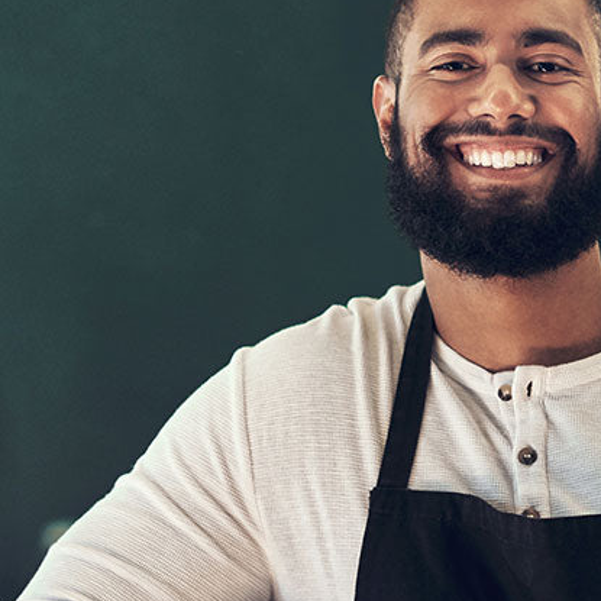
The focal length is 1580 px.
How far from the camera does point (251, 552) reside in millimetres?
1565

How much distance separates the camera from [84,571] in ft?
4.92

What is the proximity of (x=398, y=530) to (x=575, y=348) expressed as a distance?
287mm

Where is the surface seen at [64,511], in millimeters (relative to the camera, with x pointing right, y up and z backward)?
(-771, -691, -5135)

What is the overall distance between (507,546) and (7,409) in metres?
4.31

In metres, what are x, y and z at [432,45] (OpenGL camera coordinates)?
(0.13, 0.26, -1.63)

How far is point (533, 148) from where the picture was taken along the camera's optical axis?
1.60 meters

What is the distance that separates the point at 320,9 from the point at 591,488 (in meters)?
1.99

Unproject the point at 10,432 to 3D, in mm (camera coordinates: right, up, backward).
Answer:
(-1019, -464, -5545)

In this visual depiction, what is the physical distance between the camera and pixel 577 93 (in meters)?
1.62

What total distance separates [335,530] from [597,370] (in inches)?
11.9

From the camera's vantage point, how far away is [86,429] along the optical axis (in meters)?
5.34

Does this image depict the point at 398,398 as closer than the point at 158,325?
Yes

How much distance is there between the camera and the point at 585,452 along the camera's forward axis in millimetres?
1515

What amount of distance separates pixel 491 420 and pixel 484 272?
150 mm

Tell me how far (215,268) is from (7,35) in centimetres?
73

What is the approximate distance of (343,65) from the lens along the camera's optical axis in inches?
139

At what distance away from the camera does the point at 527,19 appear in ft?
5.28

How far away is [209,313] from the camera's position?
3182mm

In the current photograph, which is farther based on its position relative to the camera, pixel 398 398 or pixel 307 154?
pixel 307 154

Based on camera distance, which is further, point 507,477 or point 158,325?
point 158,325
